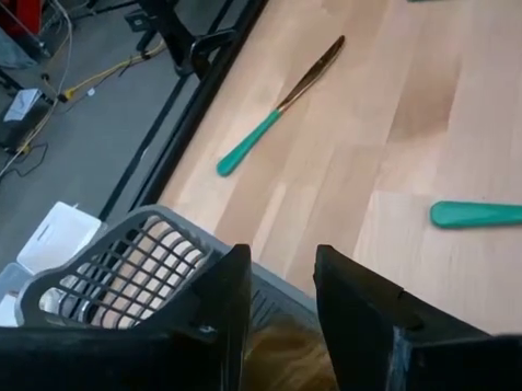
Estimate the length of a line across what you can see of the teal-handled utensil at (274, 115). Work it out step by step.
Actual size ≈ 22.1 cm
Edges: (218, 174), (342, 45)
Size in pixels = √((342 - 218)² + (174 - 45)²) = 179 px
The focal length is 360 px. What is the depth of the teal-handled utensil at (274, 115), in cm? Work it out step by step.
Distance from the camera = focal length × actual size / size in pixels = 360 × 22.1 / 179 = 44.4 cm
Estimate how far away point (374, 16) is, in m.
0.435
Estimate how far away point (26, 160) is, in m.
2.732
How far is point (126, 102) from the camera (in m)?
2.504
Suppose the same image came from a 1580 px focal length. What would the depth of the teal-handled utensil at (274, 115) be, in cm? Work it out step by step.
Distance from the camera = focal length × actual size / size in pixels = 1580 × 22.1 / 179 = 195.1 cm
